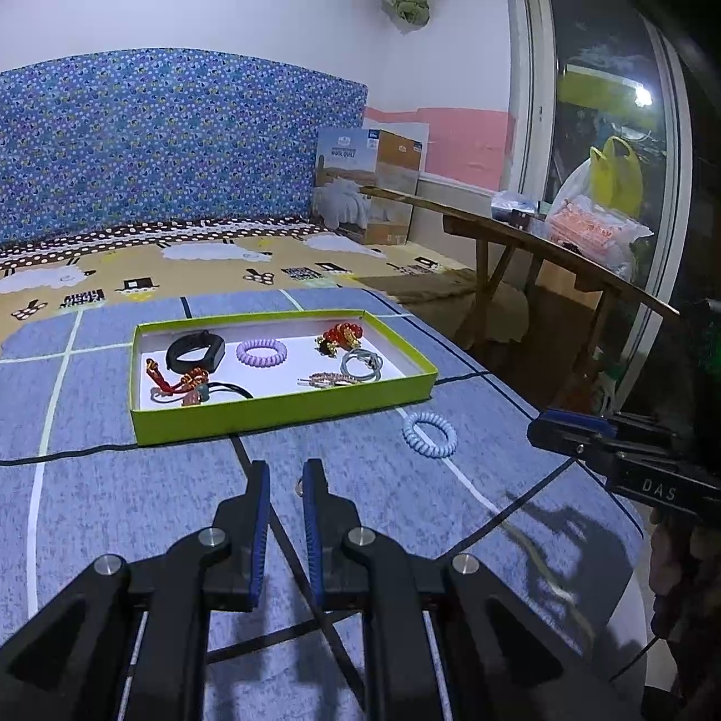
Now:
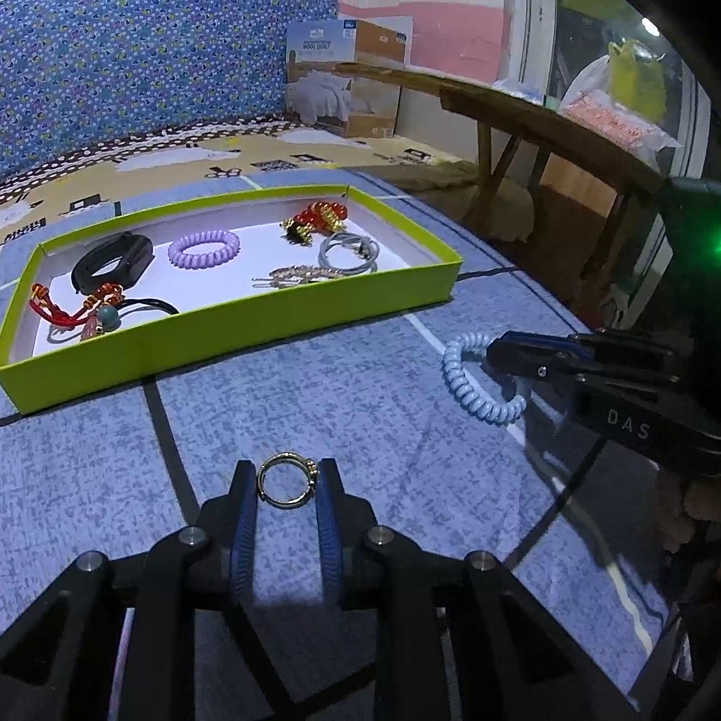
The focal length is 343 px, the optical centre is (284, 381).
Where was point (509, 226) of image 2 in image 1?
[503, 328]
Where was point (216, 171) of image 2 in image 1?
[252, 273]
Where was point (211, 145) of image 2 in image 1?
[245, 243]
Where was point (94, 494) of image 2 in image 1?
[201, 496]
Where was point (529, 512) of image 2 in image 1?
[470, 524]
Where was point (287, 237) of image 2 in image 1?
[319, 349]
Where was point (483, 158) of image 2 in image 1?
[481, 268]
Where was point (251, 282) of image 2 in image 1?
[297, 381]
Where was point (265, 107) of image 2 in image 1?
[293, 209]
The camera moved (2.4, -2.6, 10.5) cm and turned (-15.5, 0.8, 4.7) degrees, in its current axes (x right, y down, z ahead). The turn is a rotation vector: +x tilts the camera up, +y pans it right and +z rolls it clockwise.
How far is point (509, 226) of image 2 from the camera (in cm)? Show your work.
Same point in image 1: (503, 328)
Lens distortion: too large to triangulate
Estimated depth ≈ 81.9 cm
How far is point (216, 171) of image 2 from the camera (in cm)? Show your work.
Same point in image 1: (252, 273)
Lens distortion: too large to triangulate
Estimated depth ≈ 63.8 cm
